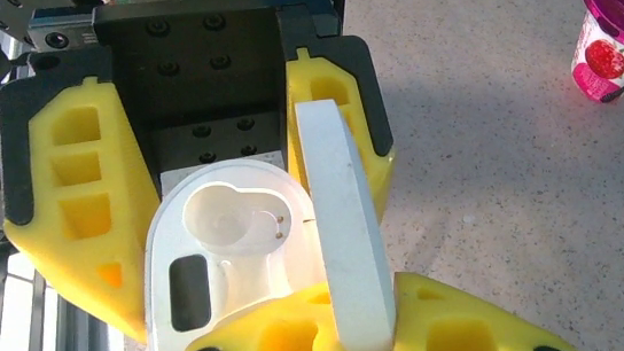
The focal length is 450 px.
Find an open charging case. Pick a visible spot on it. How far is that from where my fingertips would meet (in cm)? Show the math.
Where the fingertips would meet: pixel (375, 298), depth ≈ 9.3 cm
Open charging case: pixel (219, 254), depth ≈ 9.8 cm
Forward = object depth - fingertip depth = 9.8 - 9.3 = 0.5 cm
Right of the fingertips ≈ -3.4 cm
Down from the fingertips ≈ -0.8 cm
Total distance = sqrt(forward^2 + right^2 + down^2) = sqrt(0.5^2 + (-3.4)^2 + (-0.8)^2) = 3.5 cm
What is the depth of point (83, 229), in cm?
10.5
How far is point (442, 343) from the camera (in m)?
0.071
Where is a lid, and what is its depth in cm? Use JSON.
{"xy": [345, 209], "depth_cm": 7.1}
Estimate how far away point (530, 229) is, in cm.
37.3
